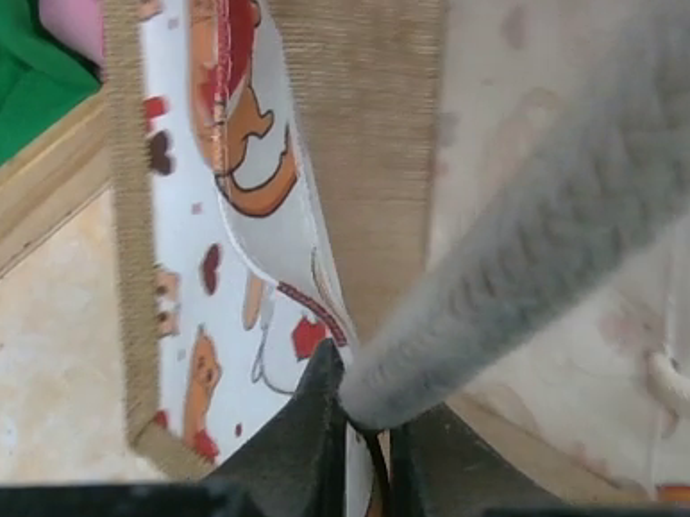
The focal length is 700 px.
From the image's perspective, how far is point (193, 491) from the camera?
3.4 cm

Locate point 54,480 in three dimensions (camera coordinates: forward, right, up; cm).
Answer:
(36.4, -15.1, -11.5)

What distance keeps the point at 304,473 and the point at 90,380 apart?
1.107 feet

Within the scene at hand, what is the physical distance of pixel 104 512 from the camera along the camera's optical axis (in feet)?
0.111

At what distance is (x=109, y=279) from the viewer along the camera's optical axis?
16.37 inches

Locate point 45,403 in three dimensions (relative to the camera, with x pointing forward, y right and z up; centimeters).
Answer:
(38.6, -16.4, -8.0)

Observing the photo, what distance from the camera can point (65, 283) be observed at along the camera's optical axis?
0.422m

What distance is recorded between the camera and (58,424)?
0.379m

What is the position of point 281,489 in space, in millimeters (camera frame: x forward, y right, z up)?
(75, -7, -25)

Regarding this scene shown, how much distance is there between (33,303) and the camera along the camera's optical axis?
420 millimetres

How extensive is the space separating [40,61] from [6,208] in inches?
3.37

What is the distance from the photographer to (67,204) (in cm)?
43.4

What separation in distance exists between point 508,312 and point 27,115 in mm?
437

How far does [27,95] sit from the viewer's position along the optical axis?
1.457 feet

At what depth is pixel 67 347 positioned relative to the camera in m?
0.400
